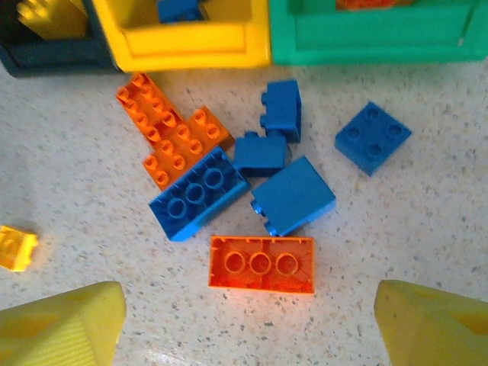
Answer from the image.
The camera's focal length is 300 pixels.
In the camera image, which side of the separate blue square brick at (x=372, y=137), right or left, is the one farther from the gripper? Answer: Right
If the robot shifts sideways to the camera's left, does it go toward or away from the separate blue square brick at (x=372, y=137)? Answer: Away from
